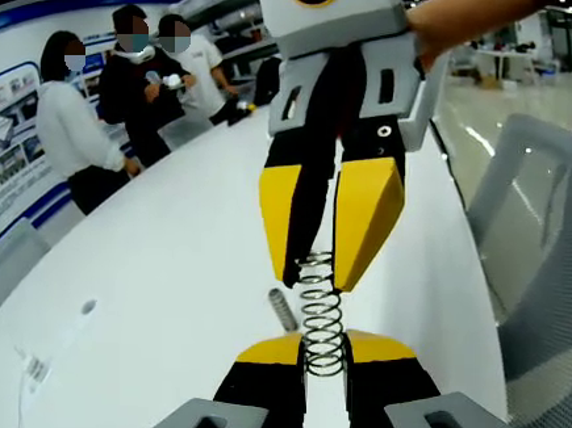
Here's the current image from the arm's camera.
Distance, point <190, 221> to point <284, 315>? (in centimeters) Answer in a sentence.
I'd say 37.9 cm.

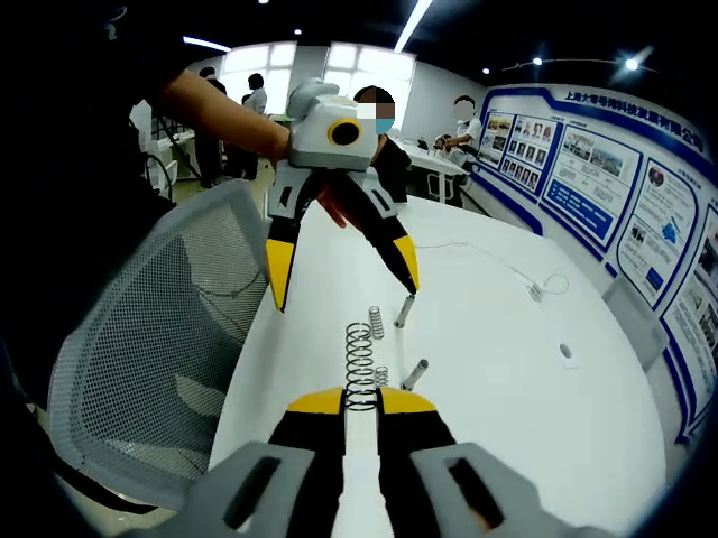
Distance, point <313, 368> to point <549, 194>? (in centimeters) Answer in a sentence.
I'd say 309.0 cm.

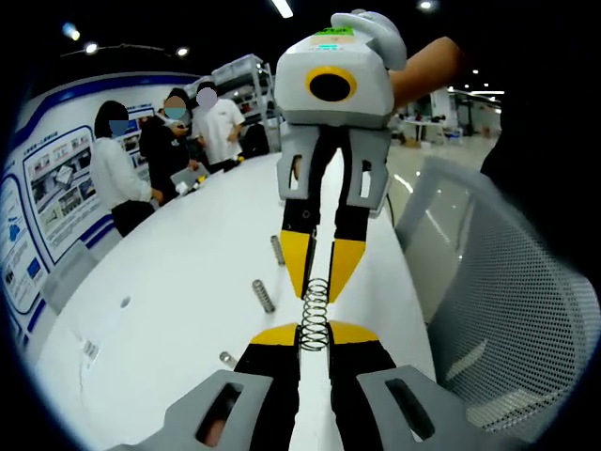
Distance, point <434, 134> to point <428, 221>? (in centimeters) Answer in a sentence.
I'd say 544.6 cm.

